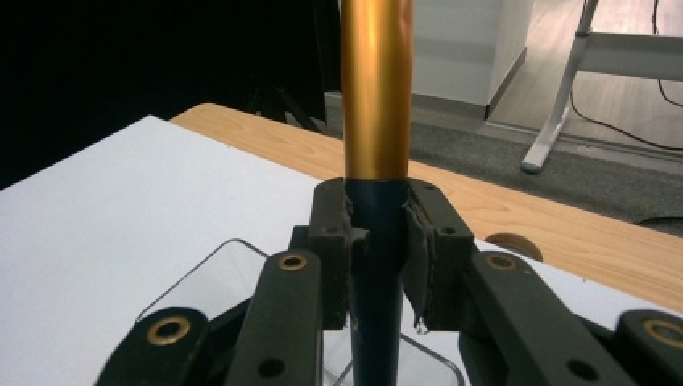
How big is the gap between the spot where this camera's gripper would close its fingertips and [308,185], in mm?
267

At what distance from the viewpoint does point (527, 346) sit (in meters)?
0.050

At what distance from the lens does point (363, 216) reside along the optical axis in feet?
0.304

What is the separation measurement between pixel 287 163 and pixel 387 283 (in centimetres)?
36.4

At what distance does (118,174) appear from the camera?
0.430 metres

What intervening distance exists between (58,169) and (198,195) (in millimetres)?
227

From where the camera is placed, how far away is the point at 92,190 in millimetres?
410

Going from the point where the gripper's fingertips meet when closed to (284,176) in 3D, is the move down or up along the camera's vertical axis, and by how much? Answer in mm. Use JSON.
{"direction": "up", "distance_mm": 25}

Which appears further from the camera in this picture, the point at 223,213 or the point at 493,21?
the point at 493,21

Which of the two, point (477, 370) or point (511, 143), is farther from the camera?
point (511, 143)

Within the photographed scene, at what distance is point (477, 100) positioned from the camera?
159.5cm

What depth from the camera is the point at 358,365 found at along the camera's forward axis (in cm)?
11.1

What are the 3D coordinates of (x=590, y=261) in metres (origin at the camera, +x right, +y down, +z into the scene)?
(0.206, 0.057, 0.287)

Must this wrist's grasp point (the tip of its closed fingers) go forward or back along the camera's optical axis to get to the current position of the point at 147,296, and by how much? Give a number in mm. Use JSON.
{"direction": "forward", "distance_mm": 175}

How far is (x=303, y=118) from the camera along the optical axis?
151.6cm

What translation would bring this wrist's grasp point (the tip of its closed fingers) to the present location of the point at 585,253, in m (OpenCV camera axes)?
(0.197, 0.045, 0.181)

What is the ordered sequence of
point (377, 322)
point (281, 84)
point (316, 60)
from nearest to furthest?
point (377, 322)
point (316, 60)
point (281, 84)

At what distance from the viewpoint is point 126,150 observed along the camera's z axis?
0.472 m

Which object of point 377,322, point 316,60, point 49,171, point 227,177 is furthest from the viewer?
point 316,60

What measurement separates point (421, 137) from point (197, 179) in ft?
4.224

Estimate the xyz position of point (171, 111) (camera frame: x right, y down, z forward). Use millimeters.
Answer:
(-529, -253, 1090)

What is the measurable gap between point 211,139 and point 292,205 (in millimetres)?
190

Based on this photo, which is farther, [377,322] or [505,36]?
[505,36]

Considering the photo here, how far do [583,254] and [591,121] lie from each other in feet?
5.136

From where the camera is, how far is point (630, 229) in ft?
1.006

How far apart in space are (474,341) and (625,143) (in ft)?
5.685

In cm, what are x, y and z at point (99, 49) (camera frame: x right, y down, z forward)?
(-60.3, -35.9, 86.7)
